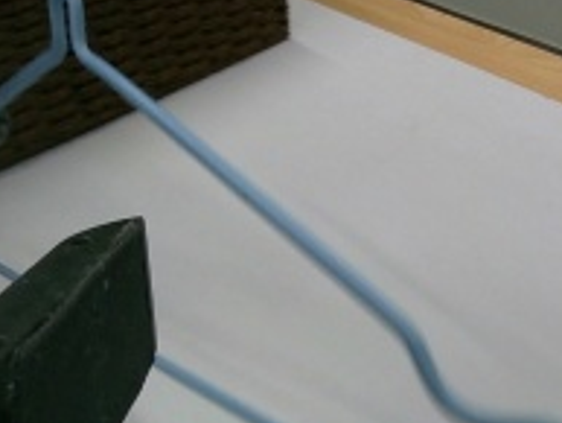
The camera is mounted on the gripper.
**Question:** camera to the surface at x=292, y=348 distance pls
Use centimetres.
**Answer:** 31.3 cm.

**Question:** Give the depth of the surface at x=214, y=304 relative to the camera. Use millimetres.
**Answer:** 339 mm.

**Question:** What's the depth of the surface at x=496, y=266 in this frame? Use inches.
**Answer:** 13.2 in.

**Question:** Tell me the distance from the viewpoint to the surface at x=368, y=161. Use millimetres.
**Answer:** 416 mm.

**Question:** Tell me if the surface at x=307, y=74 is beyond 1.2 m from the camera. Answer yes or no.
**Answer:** No.

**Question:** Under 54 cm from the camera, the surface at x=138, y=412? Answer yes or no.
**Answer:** Yes.

